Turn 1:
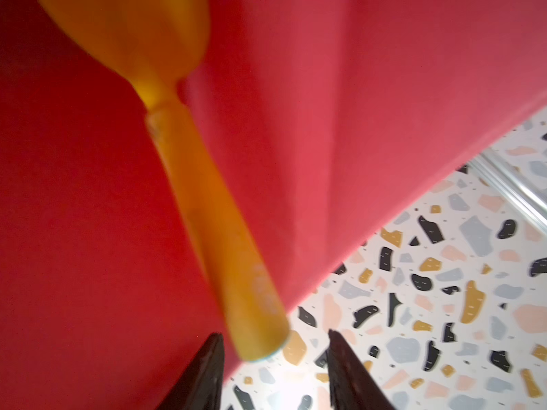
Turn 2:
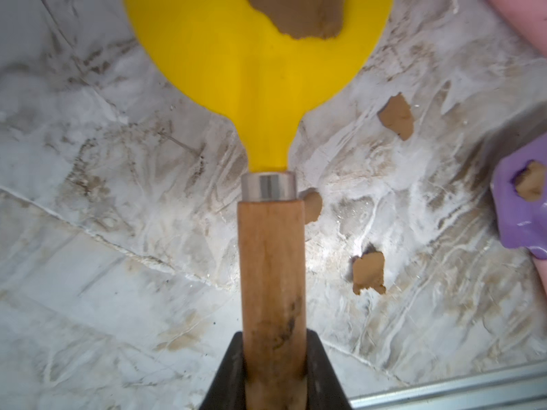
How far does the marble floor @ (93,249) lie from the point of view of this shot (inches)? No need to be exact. 8 inches
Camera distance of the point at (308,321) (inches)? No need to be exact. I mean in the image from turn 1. 18 inches
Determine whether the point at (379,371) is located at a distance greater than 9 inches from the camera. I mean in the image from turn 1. yep
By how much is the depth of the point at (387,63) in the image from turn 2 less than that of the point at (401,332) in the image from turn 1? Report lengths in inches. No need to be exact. 11 inches
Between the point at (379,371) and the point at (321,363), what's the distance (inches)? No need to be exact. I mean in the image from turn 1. 4 inches
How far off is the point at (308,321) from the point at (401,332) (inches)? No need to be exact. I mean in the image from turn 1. 7 inches
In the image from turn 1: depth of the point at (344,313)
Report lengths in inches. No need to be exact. 18 inches
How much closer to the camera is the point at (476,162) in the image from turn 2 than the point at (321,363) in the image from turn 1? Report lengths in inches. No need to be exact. 10 inches
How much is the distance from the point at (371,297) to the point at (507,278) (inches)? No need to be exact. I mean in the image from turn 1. 10 inches
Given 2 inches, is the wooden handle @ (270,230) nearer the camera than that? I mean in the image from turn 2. nope
